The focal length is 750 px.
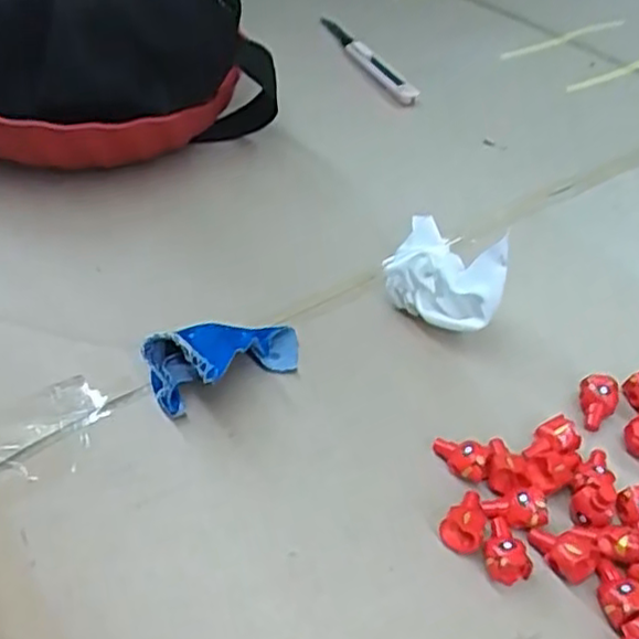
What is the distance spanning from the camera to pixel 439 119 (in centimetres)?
55.2

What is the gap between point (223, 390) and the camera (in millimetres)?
356

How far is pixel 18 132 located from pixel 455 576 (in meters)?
0.353

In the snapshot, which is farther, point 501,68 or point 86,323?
point 501,68

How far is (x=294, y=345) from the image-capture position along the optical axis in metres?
0.380

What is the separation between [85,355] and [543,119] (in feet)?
1.236

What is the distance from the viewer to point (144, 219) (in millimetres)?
461

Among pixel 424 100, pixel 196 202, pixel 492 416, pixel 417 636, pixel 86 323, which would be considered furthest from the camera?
pixel 424 100

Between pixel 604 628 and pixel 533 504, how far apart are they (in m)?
0.050

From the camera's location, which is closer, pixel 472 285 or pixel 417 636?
pixel 417 636

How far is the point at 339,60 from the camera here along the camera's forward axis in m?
0.616

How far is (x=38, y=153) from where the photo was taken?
1.558 ft

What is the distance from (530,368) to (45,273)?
27.4 cm

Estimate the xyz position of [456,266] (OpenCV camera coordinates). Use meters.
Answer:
(0.069, -0.027, 0.378)

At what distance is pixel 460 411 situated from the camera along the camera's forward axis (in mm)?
360

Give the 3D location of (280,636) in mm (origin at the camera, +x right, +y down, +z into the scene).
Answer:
(-14, 118, 277)

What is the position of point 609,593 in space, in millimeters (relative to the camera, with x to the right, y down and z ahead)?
(108, 102, 280)

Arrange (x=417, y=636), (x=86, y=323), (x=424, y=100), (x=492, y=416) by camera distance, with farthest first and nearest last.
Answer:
(x=424, y=100)
(x=86, y=323)
(x=492, y=416)
(x=417, y=636)

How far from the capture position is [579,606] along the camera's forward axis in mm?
286

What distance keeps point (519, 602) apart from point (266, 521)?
0.342ft

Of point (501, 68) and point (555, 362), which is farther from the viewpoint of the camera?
point (501, 68)

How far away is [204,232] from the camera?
45.6 cm

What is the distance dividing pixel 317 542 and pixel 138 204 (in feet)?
0.853
